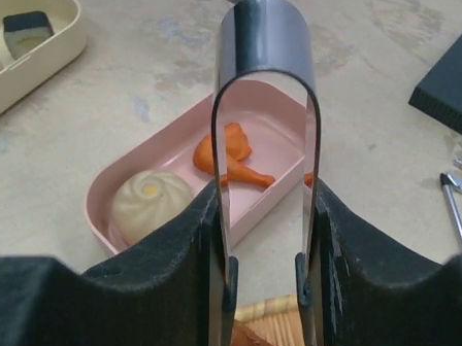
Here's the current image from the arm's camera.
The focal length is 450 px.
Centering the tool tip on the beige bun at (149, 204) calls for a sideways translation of 8.3 cm left.
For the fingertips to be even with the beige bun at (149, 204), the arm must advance 8.7 cm.
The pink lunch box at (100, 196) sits 21.1 cm from the gripper's fingertips.
